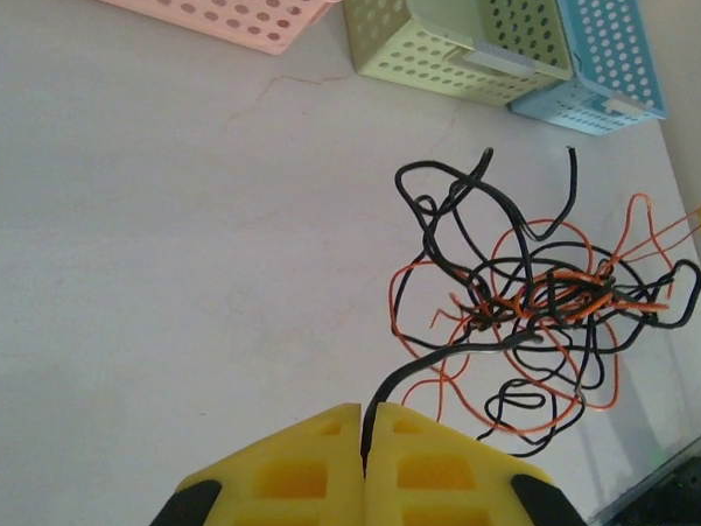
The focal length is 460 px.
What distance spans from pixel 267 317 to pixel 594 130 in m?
0.498

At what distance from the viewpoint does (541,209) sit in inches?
19.45

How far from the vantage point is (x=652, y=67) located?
550mm

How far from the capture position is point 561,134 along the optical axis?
55.3 centimetres

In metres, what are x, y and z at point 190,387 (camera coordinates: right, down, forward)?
(-0.091, 0.071, 0.262)

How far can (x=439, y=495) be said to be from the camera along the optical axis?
0.204ft

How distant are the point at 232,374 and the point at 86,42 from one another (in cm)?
21.6

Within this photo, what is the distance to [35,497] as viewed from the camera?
21.5cm

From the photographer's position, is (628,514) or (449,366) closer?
(449,366)

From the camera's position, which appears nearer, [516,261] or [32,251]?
[32,251]

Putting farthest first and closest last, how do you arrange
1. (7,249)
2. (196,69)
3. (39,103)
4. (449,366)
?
(449,366) > (196,69) > (39,103) > (7,249)

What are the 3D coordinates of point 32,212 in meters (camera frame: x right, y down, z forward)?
(-0.165, -0.026, 0.238)

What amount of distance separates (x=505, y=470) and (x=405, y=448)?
0.61 inches

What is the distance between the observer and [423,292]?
1.226 feet

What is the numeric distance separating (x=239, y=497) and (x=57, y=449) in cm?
21.3

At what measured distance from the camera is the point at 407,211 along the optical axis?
0.384 metres

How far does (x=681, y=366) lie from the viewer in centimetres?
59.6

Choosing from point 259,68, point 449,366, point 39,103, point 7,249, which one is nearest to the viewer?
point 7,249

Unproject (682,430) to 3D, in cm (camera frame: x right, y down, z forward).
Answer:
(41.5, 21.0, 56.1)

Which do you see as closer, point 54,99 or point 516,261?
point 54,99

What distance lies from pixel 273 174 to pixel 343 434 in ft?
0.868

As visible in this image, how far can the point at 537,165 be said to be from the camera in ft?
1.663

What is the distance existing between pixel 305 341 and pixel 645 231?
0.550m
